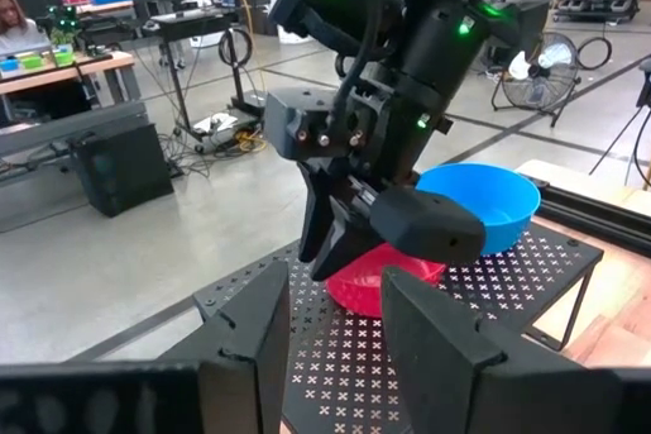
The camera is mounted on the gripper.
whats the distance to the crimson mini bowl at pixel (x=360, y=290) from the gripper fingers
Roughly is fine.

It's 22 cm.

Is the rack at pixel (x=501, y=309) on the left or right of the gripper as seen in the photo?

The answer is right.

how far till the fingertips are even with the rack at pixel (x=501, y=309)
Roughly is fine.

Approximately 19 cm.

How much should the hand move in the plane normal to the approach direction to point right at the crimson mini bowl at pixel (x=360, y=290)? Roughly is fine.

Move 4 cm to the right and 12 cm down.

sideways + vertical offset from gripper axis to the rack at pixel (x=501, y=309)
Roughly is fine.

In the gripper's own frame, pointing the fingers straight at the rack at pixel (x=501, y=309) calls for a shift of 15 cm to the right and 13 cm down.

